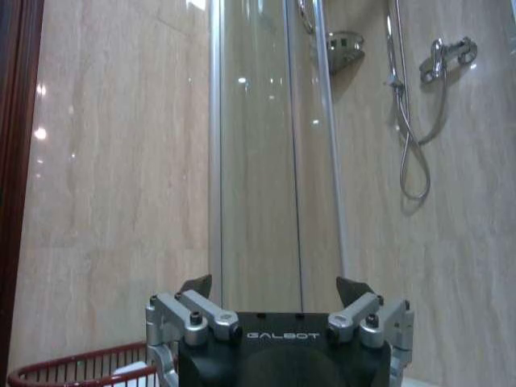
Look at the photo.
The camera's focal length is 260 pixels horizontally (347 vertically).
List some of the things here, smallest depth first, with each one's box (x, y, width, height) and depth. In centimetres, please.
- dark wooden door frame: [0, 0, 44, 385]; 68.4 cm
- glass shower door: [214, 0, 128, 311]; 74.2 cm

